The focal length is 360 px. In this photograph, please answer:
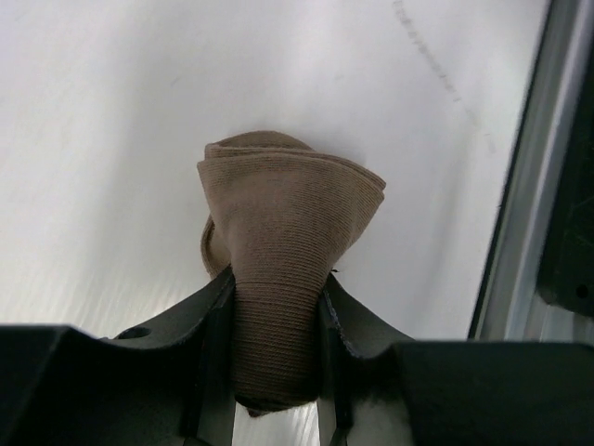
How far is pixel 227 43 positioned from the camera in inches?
6.46

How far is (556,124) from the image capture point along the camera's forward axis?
17.6 centimetres

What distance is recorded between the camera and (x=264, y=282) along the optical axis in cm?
10.6

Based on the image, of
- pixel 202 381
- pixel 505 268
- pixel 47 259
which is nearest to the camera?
pixel 202 381

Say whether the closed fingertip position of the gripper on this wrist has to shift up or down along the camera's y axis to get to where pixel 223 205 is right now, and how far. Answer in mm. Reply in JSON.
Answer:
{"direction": "up", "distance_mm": 25}

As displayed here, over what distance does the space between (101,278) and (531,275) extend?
196 mm

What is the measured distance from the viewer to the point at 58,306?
0.495 feet

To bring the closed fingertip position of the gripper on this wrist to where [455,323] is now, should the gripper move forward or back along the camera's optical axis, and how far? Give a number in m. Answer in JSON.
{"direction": "forward", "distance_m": 0.020}

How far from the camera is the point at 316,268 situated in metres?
0.111

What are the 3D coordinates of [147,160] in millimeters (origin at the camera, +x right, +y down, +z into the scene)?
(-65, -28, 158)

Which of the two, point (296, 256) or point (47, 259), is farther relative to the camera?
point (47, 259)

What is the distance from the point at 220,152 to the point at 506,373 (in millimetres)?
119

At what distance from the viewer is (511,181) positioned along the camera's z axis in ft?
0.577

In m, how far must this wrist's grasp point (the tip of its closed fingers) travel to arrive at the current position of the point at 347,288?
0.035

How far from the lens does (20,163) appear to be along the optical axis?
152mm

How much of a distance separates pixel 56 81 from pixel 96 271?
0.084 meters

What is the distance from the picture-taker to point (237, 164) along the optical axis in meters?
0.130

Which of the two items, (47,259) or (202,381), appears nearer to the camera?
(202,381)

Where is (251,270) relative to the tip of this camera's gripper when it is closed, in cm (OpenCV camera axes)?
(-0.7, -0.4, -4.0)

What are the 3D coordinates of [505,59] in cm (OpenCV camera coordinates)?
(10.4, -8.3, 17.9)

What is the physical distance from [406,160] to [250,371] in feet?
0.395

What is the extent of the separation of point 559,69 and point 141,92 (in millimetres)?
203

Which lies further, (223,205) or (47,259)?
(47,259)

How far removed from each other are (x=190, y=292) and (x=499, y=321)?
143 millimetres

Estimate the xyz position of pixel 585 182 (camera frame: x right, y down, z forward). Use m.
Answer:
(0.136, -0.020, 0.169)

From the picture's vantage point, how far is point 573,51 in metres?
0.179

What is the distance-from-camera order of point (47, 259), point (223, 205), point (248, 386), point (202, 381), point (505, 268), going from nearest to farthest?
point (202, 381) < point (248, 386) < point (223, 205) < point (47, 259) < point (505, 268)
